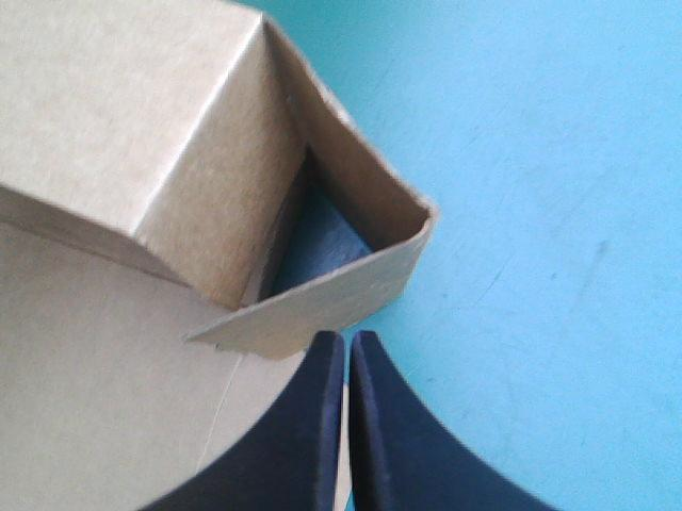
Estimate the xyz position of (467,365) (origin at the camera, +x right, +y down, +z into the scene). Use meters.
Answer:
(0.084, 0.089, 0.348)

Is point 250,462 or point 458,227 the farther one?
point 458,227

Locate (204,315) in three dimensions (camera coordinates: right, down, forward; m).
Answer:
(-0.093, 0.058, 0.363)

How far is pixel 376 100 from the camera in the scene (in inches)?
15.06

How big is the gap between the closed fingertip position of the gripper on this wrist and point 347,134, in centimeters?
12.2

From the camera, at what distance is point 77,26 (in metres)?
0.200

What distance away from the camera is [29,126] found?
18.7cm

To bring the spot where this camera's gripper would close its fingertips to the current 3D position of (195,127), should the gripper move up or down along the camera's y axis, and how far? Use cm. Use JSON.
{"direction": "up", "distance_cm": 6.9}

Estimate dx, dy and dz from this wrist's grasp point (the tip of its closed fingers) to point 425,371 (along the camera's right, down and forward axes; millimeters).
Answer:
(56, 61, 226)

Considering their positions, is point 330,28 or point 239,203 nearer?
point 239,203

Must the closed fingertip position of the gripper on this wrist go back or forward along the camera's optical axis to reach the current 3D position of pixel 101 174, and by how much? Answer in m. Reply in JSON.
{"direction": "forward", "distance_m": 0.058}

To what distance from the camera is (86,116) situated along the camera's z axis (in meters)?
0.188

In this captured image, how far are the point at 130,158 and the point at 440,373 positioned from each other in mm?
246

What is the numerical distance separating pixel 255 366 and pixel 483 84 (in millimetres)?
254

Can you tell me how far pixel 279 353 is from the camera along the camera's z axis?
1.085ft

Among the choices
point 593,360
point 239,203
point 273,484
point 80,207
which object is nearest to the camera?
point 273,484

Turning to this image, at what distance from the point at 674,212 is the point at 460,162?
144 millimetres

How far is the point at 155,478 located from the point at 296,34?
0.325 m

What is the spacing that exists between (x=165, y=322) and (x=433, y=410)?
0.622 feet

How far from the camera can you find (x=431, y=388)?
0.347 metres

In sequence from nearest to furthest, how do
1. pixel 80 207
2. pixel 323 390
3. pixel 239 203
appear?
pixel 323 390 < pixel 80 207 < pixel 239 203

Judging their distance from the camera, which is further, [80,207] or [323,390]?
[80,207]

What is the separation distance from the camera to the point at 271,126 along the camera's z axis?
0.846 ft

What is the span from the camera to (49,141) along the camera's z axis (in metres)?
0.185

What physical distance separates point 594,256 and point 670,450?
128mm

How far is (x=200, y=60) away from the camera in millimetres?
197

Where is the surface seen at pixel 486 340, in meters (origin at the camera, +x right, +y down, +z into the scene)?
(0.097, 0.073, 0.350)
